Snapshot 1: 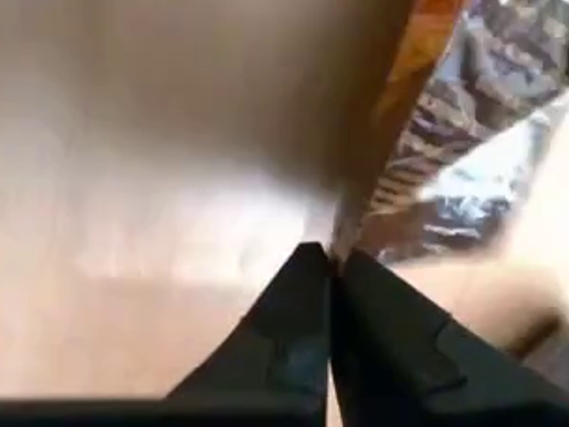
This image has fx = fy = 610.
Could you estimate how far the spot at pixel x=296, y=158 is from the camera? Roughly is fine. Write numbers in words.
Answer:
twelve centimetres
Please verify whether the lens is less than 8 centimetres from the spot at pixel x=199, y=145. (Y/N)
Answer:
N
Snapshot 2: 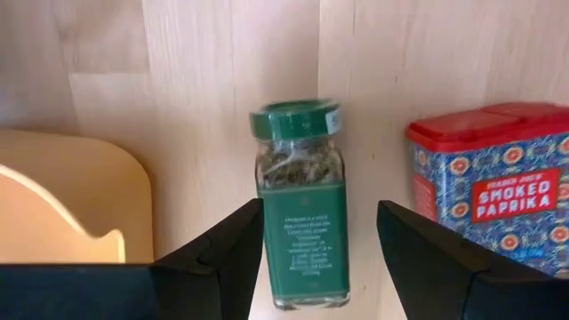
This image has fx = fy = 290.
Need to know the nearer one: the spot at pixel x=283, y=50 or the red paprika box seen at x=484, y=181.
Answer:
the red paprika box seen at x=484, y=181
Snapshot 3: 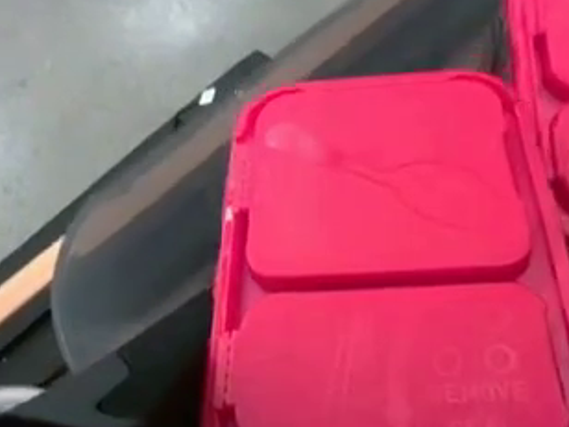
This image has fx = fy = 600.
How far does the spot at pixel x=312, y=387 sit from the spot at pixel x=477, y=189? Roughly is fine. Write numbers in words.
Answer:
three centimetres
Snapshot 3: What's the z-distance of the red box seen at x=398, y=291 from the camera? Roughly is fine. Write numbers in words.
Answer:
eight centimetres
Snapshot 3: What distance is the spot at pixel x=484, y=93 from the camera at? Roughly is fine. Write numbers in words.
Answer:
nine centimetres
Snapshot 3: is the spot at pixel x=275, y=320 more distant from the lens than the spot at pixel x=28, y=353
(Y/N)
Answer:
N
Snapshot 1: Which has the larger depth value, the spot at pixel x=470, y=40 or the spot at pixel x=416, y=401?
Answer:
the spot at pixel x=470, y=40
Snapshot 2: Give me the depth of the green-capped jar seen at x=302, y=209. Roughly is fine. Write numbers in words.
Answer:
thirteen centimetres
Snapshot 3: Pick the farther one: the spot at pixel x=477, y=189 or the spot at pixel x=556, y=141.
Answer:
the spot at pixel x=556, y=141
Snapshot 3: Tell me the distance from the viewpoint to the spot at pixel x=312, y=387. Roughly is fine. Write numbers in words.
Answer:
seven centimetres
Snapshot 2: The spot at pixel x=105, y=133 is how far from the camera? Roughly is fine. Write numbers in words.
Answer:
eighteen centimetres
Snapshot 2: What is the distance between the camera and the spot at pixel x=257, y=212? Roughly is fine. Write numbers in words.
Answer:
nine centimetres
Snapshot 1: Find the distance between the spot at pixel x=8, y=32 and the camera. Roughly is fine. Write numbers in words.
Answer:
ten centimetres
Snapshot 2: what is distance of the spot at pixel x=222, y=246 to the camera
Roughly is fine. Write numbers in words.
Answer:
seven centimetres
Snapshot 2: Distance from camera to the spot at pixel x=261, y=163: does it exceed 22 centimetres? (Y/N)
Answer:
N
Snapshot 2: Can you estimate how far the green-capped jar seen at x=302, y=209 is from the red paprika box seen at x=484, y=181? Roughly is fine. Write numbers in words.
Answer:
nine centimetres
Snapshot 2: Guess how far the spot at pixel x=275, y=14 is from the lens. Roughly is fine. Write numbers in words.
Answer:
sixteen centimetres
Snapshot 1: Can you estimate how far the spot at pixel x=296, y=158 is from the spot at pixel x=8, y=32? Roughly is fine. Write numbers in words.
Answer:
six centimetres
